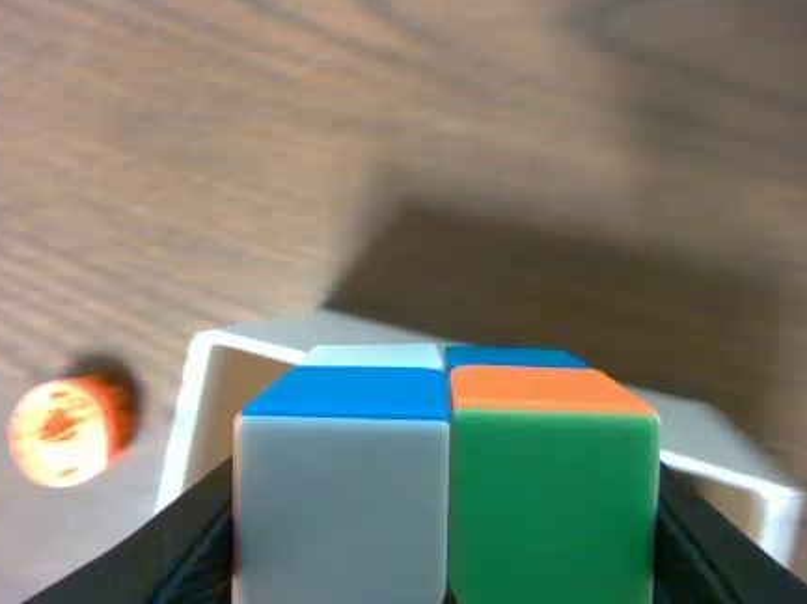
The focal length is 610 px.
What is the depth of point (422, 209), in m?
0.289
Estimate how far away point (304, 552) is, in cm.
7.1
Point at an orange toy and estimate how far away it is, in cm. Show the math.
Position in the image: (71, 420)
Edges: (65, 381), (78, 483)
Size in pixels = √((78 − 65)² + (483 − 381)²) = 103 px
Actual size ≈ 5.0 cm
Distance = focal length × actual size ÷ size in pixels = 610 × 5.0 ÷ 103 = 29.6 cm
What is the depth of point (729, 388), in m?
0.265
